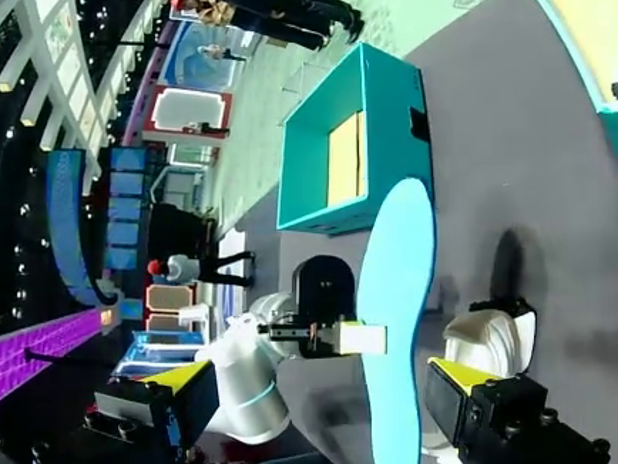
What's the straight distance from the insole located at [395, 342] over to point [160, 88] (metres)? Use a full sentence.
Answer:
The 3D distance between the insole located at [395, 342] and point [160, 88] comes to 8.861 metres.
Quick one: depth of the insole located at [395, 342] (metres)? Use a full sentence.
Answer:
The camera is separated from the insole located at [395, 342] by 0.202 metres.
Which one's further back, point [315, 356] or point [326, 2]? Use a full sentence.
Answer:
Of point [315, 356] and point [326, 2], the more remote from the camera is point [326, 2].
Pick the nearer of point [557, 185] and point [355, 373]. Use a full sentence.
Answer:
Of point [557, 185] and point [355, 373], the one in front from the camera's view is point [557, 185].
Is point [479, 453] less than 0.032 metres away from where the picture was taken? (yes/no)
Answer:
No
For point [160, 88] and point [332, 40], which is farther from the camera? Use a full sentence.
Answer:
Between point [160, 88] and point [332, 40], the one lying at greater depth is point [160, 88].
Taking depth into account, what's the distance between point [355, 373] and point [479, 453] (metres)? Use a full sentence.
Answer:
The Euclidean distance from point [355, 373] to point [479, 453] measures 0.612 metres.
